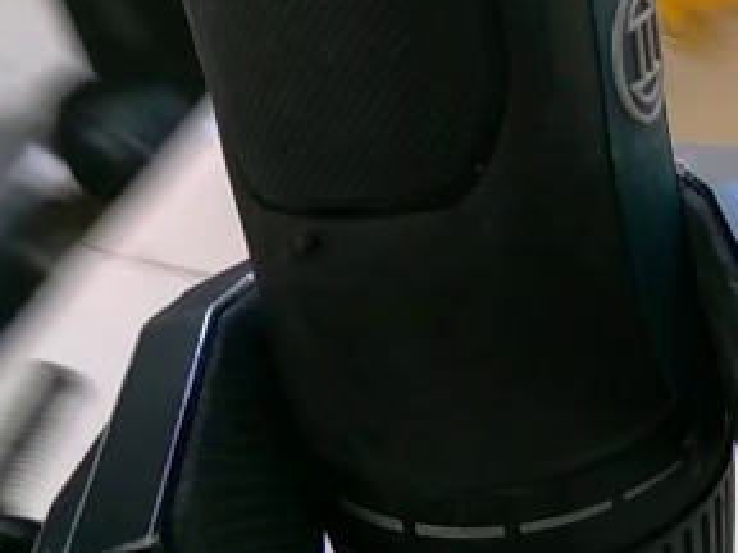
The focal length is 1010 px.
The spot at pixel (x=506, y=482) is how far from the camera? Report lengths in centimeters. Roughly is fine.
About 8 centimeters.
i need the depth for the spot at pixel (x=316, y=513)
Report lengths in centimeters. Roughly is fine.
About 9 centimeters.
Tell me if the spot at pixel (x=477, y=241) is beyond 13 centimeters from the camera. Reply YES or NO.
NO.
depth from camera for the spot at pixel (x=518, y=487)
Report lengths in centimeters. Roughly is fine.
About 8 centimeters.
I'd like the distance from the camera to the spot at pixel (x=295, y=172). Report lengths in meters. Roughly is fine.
About 0.07 meters.
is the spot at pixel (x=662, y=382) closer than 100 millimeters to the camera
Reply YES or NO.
YES.
